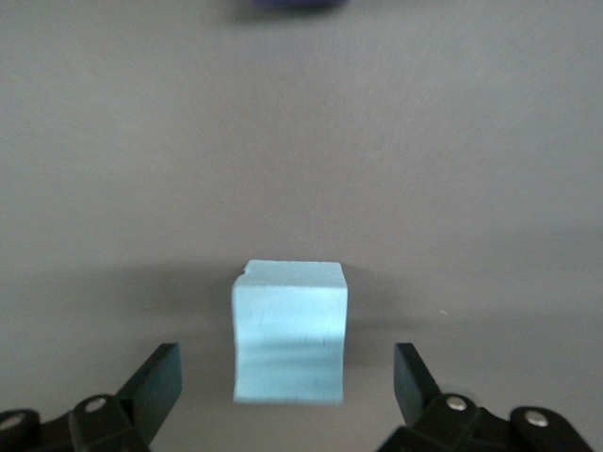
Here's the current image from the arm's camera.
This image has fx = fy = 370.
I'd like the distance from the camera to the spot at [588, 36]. 8.7 in
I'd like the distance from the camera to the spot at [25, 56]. 8.8 in
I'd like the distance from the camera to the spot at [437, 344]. 9.7 in
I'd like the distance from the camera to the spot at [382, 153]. 9.1 in
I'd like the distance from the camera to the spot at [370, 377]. 9.8 in
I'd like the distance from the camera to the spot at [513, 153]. 9.1 in
